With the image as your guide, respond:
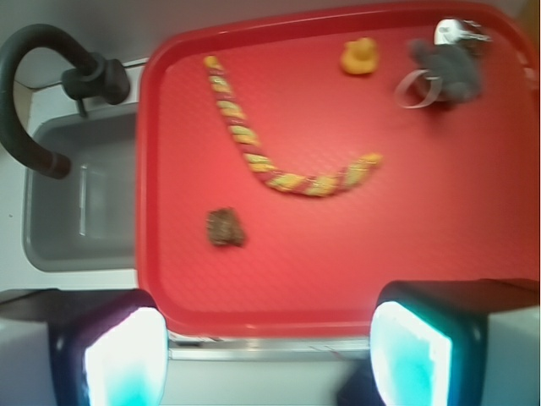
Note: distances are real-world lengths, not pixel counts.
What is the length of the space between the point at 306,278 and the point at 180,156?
0.170m

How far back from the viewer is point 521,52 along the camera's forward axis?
235 mm

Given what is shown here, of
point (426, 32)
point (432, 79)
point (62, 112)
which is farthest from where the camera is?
point (62, 112)

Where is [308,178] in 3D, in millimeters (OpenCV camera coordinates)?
(45, -25, 244)

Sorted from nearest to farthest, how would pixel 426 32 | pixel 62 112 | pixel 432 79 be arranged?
pixel 432 79
pixel 426 32
pixel 62 112

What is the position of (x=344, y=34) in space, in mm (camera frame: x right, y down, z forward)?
(87, -172, 268)

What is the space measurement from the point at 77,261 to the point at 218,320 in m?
0.169

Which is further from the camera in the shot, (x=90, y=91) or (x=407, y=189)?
(x=90, y=91)

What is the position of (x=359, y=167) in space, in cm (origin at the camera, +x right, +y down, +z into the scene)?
(8.8, -3.5, 23.9)

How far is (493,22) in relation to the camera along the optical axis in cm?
24.1

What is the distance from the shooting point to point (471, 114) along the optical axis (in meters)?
0.237

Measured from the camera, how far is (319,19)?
26.3 cm

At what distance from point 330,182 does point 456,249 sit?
121 mm

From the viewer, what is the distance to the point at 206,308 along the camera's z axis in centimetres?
25.7

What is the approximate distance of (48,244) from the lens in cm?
30.6

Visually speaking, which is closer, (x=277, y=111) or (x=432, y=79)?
(x=432, y=79)

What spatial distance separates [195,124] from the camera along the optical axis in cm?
28.1

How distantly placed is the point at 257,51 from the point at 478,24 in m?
0.224

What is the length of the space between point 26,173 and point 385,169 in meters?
0.401

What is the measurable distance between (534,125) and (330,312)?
254 millimetres

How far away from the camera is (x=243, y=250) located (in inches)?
10.12

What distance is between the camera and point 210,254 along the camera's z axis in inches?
10.33
